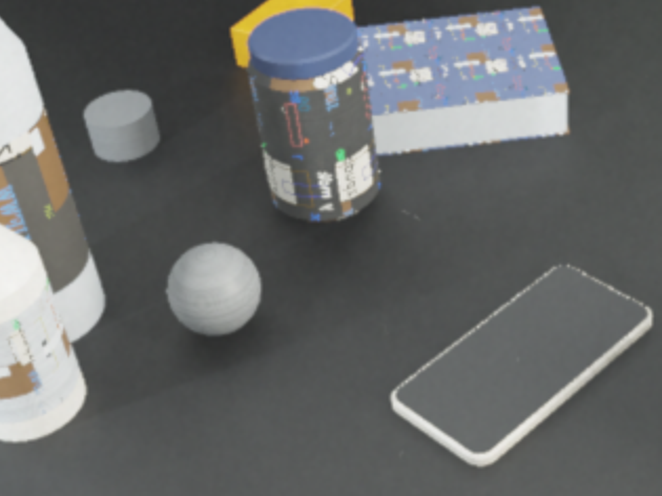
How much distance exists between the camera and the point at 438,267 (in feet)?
2.619

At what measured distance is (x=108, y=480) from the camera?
0.694 metres

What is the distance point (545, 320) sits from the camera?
73.5cm

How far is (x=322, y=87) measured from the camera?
0.778 metres

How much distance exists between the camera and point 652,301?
2.453 ft

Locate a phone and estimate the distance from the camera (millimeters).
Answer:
[520,364], 709 millimeters

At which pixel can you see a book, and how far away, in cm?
[463, 80], 90.3 cm

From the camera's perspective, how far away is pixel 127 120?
92.6cm

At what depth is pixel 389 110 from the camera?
0.885 metres

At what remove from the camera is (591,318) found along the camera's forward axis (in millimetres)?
731

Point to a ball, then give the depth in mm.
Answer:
[213, 288], 738 mm

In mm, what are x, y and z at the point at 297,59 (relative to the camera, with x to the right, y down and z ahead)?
(-21, -117, 769)

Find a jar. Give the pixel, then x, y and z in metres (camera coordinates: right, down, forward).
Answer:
(314,114), at (-0.010, -0.085, 0.789)
